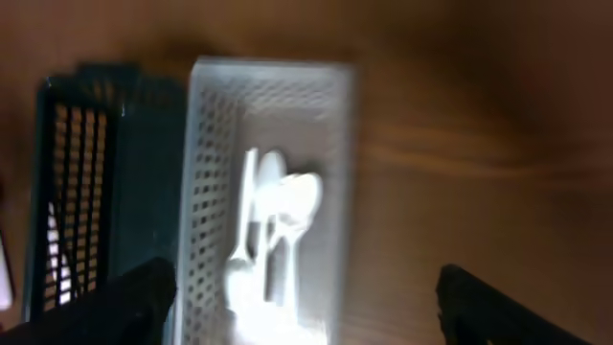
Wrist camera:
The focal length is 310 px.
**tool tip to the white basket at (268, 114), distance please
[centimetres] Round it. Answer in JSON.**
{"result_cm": 25}

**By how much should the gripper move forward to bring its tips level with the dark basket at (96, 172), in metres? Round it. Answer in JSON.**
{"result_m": 0.20}

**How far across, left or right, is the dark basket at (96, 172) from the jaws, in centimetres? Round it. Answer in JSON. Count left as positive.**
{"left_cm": 21}

